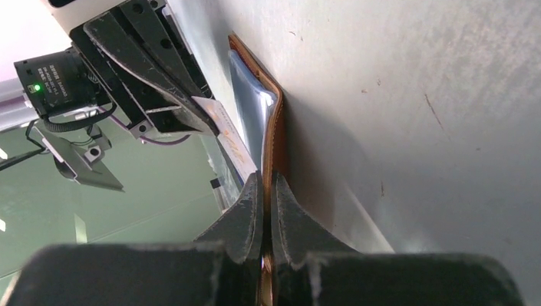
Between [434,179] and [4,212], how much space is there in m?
1.79

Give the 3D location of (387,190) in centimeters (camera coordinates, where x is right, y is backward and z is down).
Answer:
(3.8, -10.8, 1.2)

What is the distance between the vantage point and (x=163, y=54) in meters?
0.24

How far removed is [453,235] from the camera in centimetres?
8.5

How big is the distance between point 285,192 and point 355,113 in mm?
36

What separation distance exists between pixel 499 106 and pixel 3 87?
440 millimetres

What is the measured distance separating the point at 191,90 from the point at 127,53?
0.06 meters

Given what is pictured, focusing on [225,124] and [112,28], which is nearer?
[225,124]

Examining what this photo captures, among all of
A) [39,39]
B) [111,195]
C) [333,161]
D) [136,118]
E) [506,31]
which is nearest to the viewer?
[506,31]

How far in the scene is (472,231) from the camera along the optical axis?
0.255 ft

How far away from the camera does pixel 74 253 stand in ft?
0.11

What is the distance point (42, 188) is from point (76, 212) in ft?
0.62

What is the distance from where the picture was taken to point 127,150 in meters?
1.51

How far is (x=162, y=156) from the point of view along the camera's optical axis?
62.78 inches

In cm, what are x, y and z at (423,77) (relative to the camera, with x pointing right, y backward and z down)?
(3.5, -7.4, -1.7)

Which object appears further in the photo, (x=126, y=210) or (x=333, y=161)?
(x=126, y=210)

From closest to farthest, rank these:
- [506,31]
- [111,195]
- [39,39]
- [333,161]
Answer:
1. [506,31]
2. [333,161]
3. [39,39]
4. [111,195]

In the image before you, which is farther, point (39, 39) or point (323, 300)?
point (39, 39)

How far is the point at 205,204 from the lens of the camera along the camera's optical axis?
1835 mm

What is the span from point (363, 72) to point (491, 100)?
0.133 feet

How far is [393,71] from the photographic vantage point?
0.273ft

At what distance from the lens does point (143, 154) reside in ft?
5.08

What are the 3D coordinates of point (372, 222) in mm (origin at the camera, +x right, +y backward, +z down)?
(39, -126, 26)
